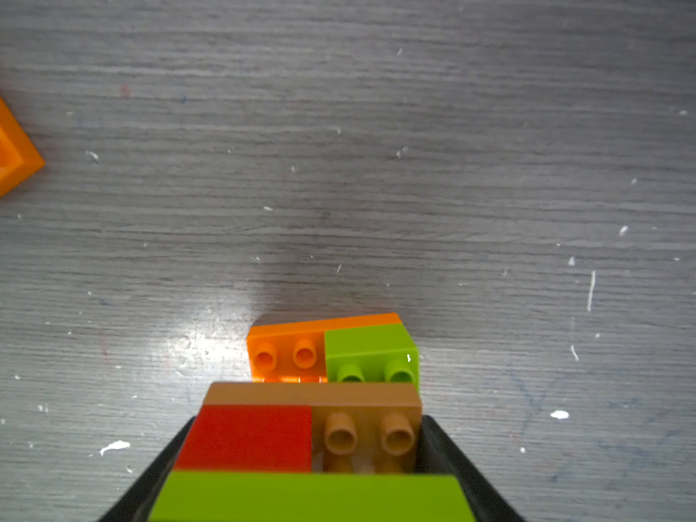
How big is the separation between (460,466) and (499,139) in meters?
0.100

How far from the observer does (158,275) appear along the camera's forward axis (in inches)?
4.48

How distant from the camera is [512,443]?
14.5 centimetres

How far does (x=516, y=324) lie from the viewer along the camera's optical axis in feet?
0.428

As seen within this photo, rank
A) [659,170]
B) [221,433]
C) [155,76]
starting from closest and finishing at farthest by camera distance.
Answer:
[221,433]
[155,76]
[659,170]

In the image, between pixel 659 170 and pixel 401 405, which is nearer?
pixel 401 405

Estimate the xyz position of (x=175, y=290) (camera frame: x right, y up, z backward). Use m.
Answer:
(-0.073, -0.012, -0.116)

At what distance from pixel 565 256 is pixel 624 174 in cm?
3.3

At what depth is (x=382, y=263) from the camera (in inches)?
4.71

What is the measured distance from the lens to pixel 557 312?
5.14 inches

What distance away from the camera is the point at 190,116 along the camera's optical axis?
4.00 inches

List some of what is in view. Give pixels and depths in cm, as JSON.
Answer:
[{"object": "table", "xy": [365, 136], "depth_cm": 10.8}]

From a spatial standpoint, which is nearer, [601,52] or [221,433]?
[221,433]

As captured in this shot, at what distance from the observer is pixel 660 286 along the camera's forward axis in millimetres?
131

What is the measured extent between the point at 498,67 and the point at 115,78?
0.135 m

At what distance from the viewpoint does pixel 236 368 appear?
0.126 m

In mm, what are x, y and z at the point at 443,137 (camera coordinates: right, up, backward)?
(34, 42, -111)

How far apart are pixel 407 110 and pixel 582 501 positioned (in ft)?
0.630
